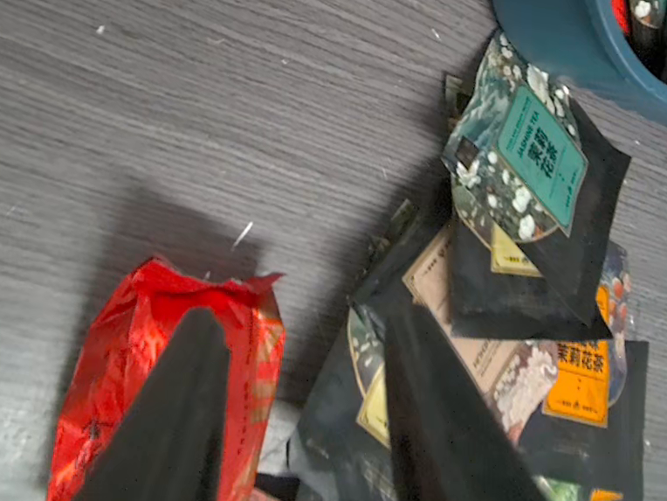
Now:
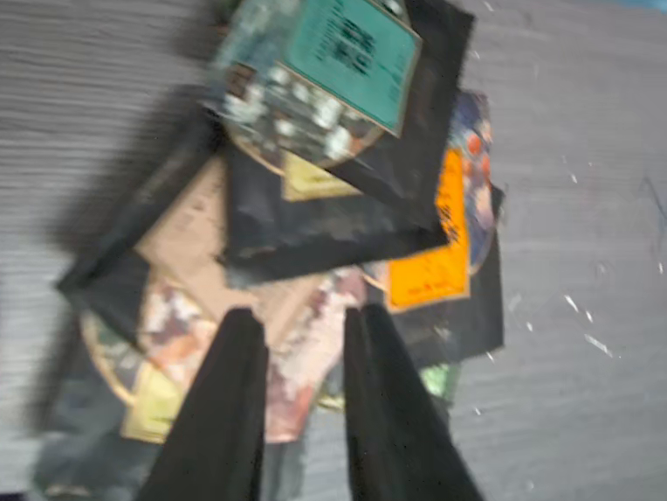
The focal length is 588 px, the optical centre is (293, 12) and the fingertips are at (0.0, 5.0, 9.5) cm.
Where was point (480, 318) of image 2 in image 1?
[617, 450]
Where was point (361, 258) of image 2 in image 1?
[542, 334]
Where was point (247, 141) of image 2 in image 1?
[466, 214]
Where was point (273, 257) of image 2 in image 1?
[483, 318]
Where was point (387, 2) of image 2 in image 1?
[566, 123]
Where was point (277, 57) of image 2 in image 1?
[491, 142]
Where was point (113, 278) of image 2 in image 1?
[386, 298]
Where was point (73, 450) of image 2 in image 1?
[324, 416]
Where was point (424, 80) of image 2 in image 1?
[588, 198]
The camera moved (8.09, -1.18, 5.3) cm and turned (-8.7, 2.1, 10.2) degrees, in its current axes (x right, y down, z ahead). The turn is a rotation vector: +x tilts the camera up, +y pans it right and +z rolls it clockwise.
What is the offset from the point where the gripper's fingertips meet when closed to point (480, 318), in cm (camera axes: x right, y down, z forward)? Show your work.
In image 1: (617, 450)
Lens distortion: small
Without the rotation = (617, 450) rotated by (8.7, -2.1, -10.2) degrees = (621, 264)
Disparity in x = 621 - 480 = 141 px
Pixels from centre = 621 - 293 = 328 px
Depth = (focal length × move right - pixels from centre × move ahead) / disparity = (588 × 8.09 - 328 × 5.3) / 141 = (4756.92 - 1738.4) / 141 = 3018.52 / 141 = 21.4 cm
Right of the camera ≈ 6.8 cm
Down from the camera ≈ 10.4 cm
From the fingertips = (right, down, depth) - fingertips = (6.8, 10.4, 21.4) - (0.0, 5.0, 9.5) = (6.8, 5.4, 11.9) cm
Between the fingers? no
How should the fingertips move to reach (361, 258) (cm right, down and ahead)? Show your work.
In image 1: (542, 334)
Lens distortion: small
Without the rotation = (542, 334) rotated by (8.7, -2.1, -10.2) degrees = (544, 180)
Disparity in x = 544 - 361 = 183 px
Pixels from centre = 544 - 293 = 251 px
Depth = (focal length × move right - pixels from centre × move ahead) / disparity = (588 × 8.09 - 251 × 5.3) / 183 = (4756.92 - 1330.3) / 183 = 3426.62 / 183 = 18.7 cm
Right of the camera ≈ 2.2 cm
Down from the camera ≈ 7.3 cm
From the fingertips = (right, down, depth) - fingertips = (2.2, 7.3, 18.7) - (0.0, 5.0, 9.5) = (2.2, 2.3, 9.2) cm
Between the fingers? no
